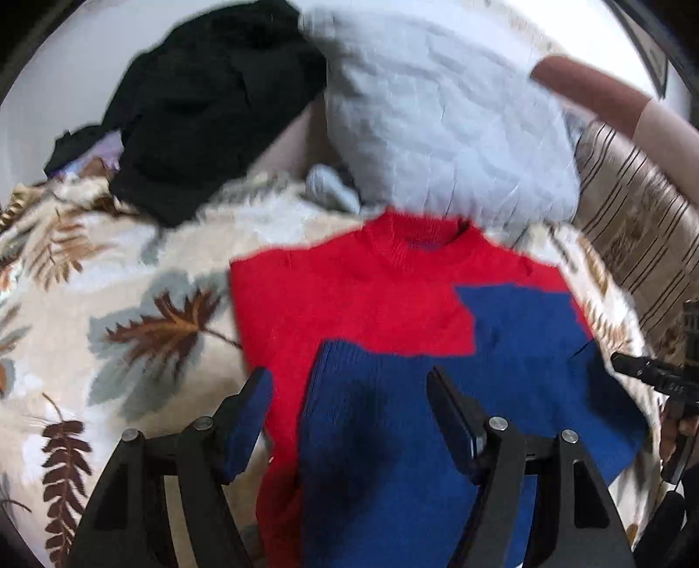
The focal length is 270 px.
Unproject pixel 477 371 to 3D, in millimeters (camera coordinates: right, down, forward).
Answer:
(96, 53, 178)

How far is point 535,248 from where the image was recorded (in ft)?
1.158

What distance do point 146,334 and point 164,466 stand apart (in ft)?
0.481

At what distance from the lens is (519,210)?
1.125 ft

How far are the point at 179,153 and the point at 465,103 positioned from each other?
1.264 feet

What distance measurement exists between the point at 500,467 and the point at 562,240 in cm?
52.5

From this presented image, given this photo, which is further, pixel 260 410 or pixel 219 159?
pixel 219 159

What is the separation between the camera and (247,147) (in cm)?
30.4

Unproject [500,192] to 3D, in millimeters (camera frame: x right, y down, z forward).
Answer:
(212, -151, 309)

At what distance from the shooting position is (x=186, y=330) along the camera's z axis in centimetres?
17.5

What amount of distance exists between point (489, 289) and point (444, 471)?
179mm

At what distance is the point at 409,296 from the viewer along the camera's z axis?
0.725 ft

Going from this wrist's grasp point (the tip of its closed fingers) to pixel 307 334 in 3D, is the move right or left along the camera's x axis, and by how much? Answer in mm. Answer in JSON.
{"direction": "left", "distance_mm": 27}

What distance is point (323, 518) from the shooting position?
0.102 meters

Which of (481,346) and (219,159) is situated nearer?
(481,346)

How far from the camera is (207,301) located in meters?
0.196

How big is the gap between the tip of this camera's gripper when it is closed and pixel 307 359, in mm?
44

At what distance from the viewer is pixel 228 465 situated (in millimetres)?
62

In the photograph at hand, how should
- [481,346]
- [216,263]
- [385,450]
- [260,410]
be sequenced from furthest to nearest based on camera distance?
[216,263], [481,346], [385,450], [260,410]

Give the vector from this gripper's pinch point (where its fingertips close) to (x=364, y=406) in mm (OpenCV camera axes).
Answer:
(10, 27, 17)

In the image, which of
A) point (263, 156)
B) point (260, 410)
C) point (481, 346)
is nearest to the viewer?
point (260, 410)

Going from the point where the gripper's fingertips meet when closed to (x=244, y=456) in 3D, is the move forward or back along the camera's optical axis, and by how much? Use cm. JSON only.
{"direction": "back", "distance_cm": 5.6}

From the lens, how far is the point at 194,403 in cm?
14.3

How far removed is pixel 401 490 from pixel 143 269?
0.282m

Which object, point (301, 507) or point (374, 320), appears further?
point (374, 320)

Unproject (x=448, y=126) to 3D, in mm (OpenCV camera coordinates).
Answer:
(124, -215, 265)

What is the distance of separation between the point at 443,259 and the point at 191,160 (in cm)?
32.8
